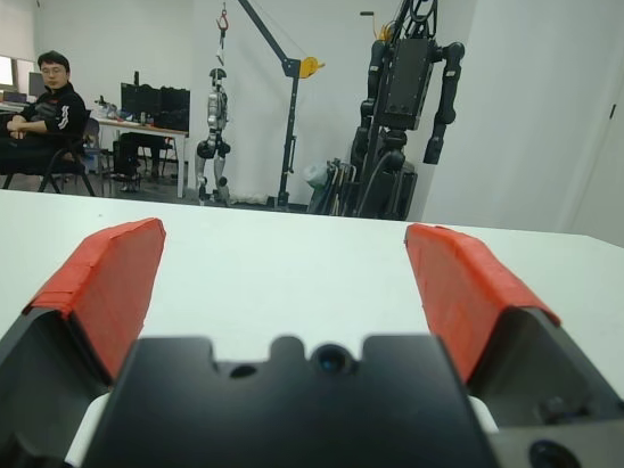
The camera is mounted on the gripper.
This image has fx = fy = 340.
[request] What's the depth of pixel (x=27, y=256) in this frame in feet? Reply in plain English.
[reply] The distance from the camera to pixel (x=27, y=256) is 1.1 ft.
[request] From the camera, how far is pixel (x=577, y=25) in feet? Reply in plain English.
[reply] Pixel (x=577, y=25) is at a depth of 7.6 ft.
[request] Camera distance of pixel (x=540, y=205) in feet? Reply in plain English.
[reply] The distance between the lens and pixel (x=540, y=205) is 8.5 ft.
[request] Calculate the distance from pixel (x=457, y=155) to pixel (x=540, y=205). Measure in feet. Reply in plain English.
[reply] Between pixel (x=457, y=155) and pixel (x=540, y=205), the distance is 2.5 ft.
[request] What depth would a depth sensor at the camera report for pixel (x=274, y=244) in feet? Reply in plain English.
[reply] The camera sees pixel (x=274, y=244) at a depth of 1.6 ft.
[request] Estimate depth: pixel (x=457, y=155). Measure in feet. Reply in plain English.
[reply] Pixel (x=457, y=155) sits 7.8 ft from the camera.
